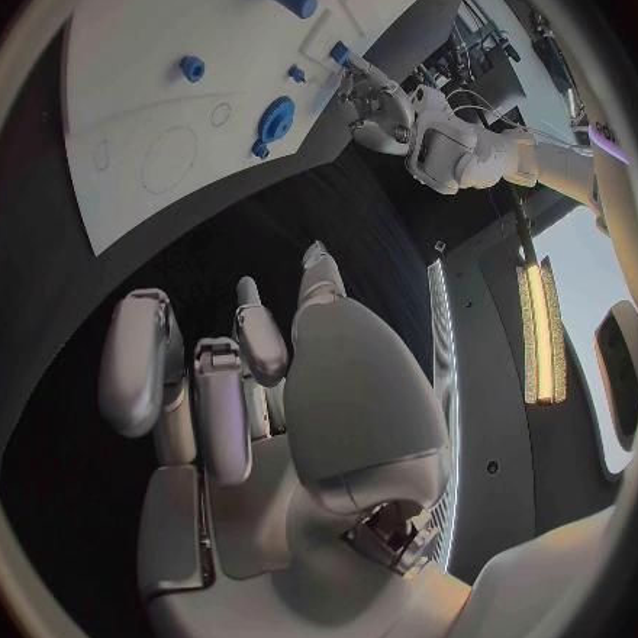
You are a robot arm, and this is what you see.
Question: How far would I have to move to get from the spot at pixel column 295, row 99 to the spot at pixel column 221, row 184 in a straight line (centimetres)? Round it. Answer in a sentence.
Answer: The estimated distance from the spot at pixel column 221, row 184 to the spot at pixel column 295, row 99 is 15 cm.

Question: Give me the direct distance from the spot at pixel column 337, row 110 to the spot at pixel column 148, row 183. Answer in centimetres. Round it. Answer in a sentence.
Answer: A string stretched from the spot at pixel column 337, row 110 to the spot at pixel column 148, row 183 would measure 40 cm.

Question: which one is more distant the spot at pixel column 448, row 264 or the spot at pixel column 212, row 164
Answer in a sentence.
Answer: For the spot at pixel column 448, row 264 versus the spot at pixel column 212, row 164, the deeper object is the spot at pixel column 448, row 264.

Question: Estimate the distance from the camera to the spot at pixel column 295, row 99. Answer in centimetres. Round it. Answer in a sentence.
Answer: The spot at pixel column 295, row 99 lies at roughly 21 cm from the camera.

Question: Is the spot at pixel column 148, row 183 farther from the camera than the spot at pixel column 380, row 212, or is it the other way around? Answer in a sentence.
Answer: From the camera's viewpoint, the farther of the spot at pixel column 148, row 183 and the spot at pixel column 380, row 212 is the spot at pixel column 380, row 212.

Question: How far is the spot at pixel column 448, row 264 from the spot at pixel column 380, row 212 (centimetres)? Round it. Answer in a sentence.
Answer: A string stretched from the spot at pixel column 448, row 264 to the spot at pixel column 380, row 212 would measure 118 cm.

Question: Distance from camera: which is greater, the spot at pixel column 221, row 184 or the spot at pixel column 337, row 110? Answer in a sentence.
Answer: Measured from the camera, the farther of the spot at pixel column 221, row 184 and the spot at pixel column 337, row 110 is the spot at pixel column 337, row 110.

